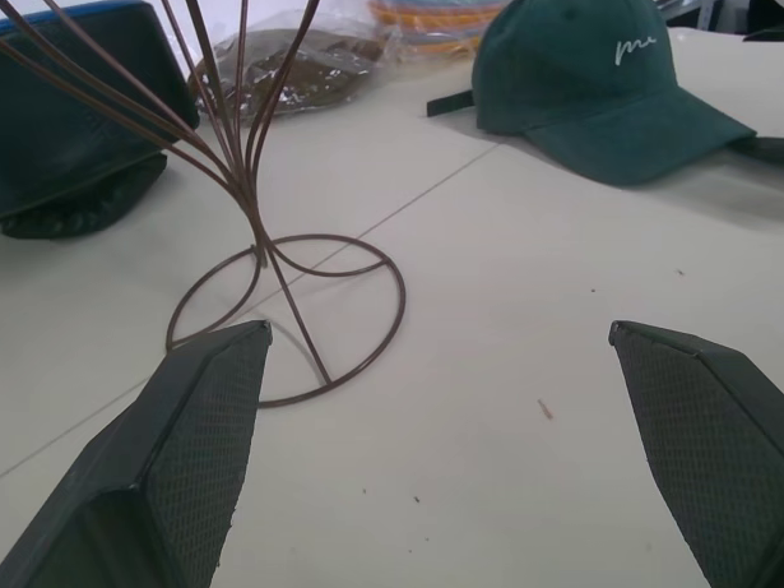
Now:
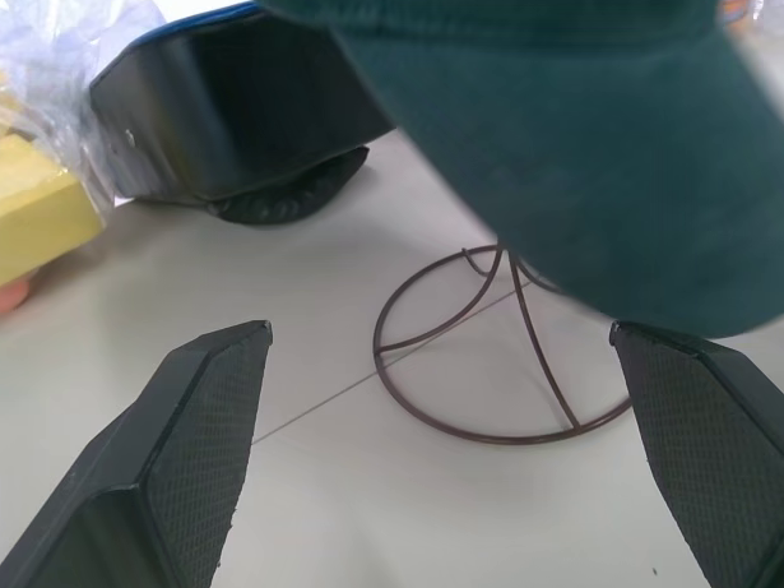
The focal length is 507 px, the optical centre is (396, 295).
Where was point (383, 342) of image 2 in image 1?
[175, 337]
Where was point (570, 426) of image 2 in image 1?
[324, 383]
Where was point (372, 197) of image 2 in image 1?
[172, 202]
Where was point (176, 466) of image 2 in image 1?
on the gripper
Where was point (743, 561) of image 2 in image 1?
on the gripper
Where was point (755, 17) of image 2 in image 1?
hidden
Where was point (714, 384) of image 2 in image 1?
on the gripper
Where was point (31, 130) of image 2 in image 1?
out of view
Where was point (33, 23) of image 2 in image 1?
out of view
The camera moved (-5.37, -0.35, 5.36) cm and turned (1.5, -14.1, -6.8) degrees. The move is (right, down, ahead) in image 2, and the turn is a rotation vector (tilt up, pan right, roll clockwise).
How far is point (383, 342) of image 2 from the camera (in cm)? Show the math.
In image 1: (175, 337)
Lens distortion: small
Corrected for the turn = (175, 337) rotated by (-1.5, 14.1, 6.8) degrees = (307, 329)
Parallax in x = 307 - 383 = -76 px
Pixels from centre = 307 - 396 = -89 px
Depth = (focal length × move right - pixels from centre × move ahead) / parallax = (507 × (-5.37) - (-89) × 5.36) / (-76) = (-2722.59 - (-477.04)) / (-76) = -2245.55 / (-76) = 29.5 cm
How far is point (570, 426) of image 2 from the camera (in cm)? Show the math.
In image 1: (324, 383)
Lens distortion: small
Corrected for the turn = (324, 383) rotated by (-1.5, 14.1, 6.8) degrees = (438, 394)
Parallax in x = 438 - 570 = -132 px
Pixels from centre = 438 - 396 = 42 px
Depth = (focal length × move right - pixels from centre × move ahead) / parallax = (507 × (-5.37) - 42 × 5.36) / (-132) = (-2722.59 - 225.12) / (-132) = -2947.71 / (-132) = 22.3 cm
